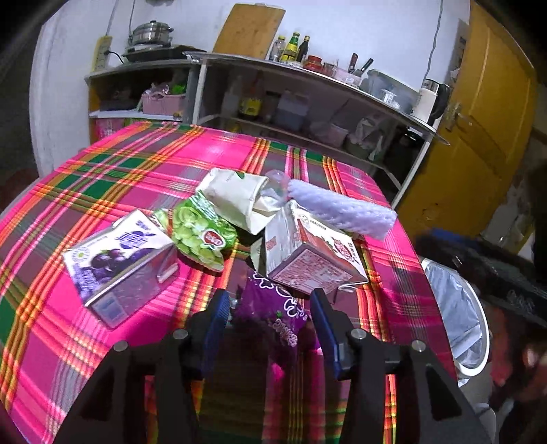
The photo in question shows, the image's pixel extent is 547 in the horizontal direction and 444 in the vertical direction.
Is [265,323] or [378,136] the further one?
[378,136]

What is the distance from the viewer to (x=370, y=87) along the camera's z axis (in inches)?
31.06

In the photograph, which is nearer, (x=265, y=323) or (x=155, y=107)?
(x=265, y=323)

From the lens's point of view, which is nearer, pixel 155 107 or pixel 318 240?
pixel 318 240

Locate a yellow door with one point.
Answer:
[479,136]

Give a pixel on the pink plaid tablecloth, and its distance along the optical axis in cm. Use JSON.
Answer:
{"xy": [102, 170], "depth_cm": 21.5}

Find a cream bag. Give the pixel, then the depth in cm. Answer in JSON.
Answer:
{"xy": [236, 198], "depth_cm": 16.5}

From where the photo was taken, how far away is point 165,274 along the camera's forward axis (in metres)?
0.128

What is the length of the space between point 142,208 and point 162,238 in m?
0.095

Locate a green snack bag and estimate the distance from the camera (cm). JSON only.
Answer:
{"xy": [202, 235], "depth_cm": 14.6}

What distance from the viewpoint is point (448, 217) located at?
0.986m

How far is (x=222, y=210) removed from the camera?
17.5 cm

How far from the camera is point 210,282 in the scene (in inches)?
5.91

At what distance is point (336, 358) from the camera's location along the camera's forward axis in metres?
0.067

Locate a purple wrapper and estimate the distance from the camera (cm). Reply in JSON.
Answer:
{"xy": [283, 321], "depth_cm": 9.8}

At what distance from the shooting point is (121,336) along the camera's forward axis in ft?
0.325

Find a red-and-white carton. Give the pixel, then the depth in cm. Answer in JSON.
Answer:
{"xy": [311, 252], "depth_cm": 12.1}

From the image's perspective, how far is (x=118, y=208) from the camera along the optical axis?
0.177 m

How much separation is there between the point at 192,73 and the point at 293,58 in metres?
0.562

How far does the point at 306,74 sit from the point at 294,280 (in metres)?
0.813

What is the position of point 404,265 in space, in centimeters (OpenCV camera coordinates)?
(16.9, 3.4, 22.6)

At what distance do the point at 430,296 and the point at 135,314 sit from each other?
0.988 ft

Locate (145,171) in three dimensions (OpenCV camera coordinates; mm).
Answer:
(-170, -91, 236)
